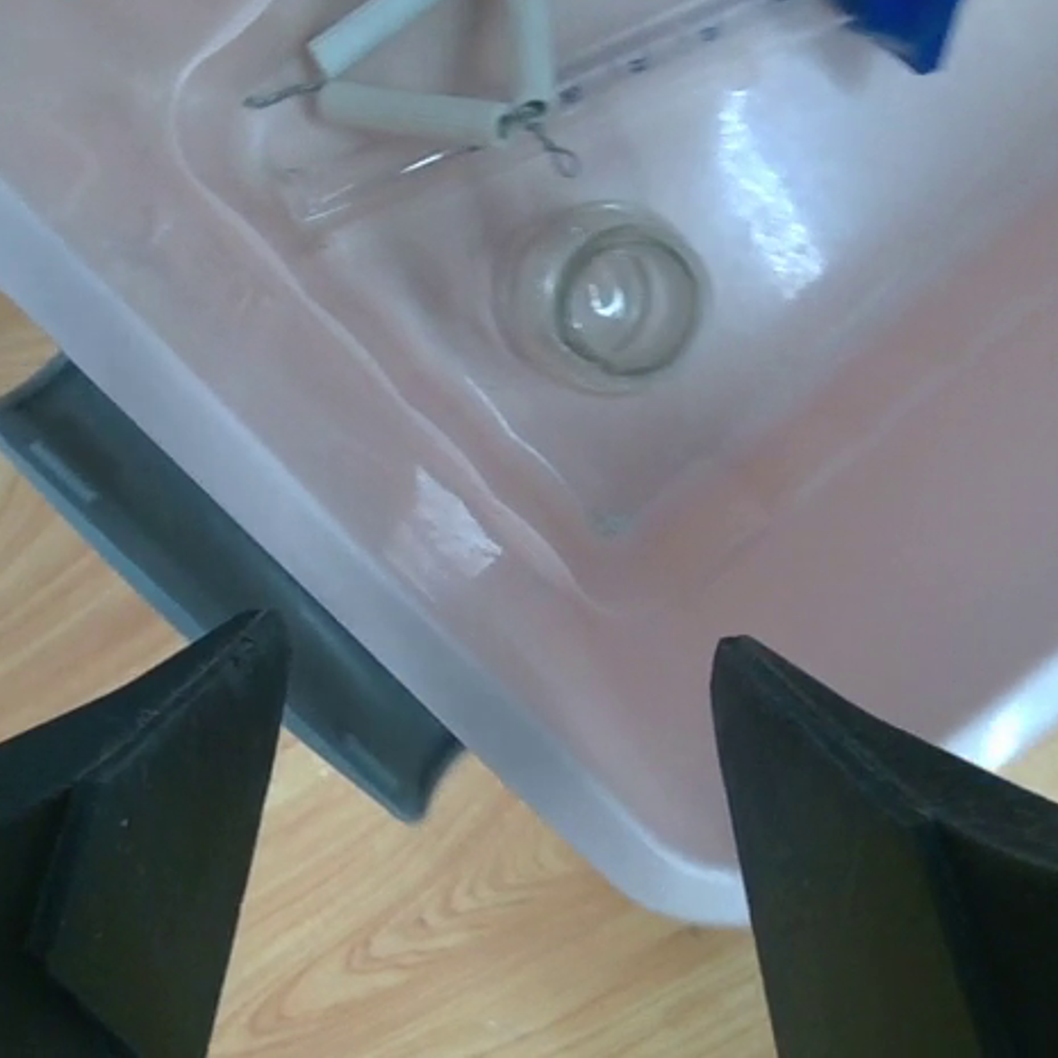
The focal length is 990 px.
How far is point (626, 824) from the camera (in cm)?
16.5
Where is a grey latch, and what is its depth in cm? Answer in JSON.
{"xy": [201, 576], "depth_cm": 16.5}
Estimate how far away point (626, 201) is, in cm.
27.5
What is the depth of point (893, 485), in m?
0.252
